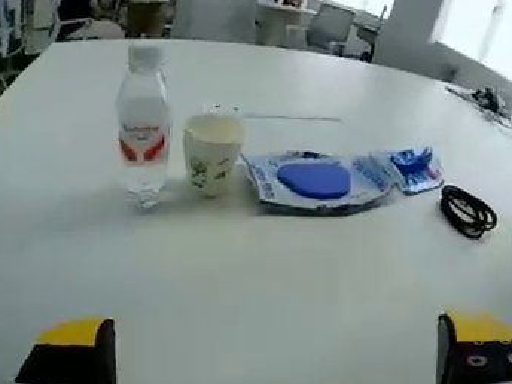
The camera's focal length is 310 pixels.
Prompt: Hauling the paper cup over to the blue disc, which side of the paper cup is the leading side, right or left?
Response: Right.

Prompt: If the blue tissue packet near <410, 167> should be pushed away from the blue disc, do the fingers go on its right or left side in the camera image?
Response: Left.

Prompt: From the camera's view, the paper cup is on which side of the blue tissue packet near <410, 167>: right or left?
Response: Left.

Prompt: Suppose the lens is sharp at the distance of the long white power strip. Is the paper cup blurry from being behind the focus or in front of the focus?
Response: In front of the focus.

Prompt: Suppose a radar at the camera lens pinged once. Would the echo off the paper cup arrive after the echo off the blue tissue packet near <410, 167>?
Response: No.

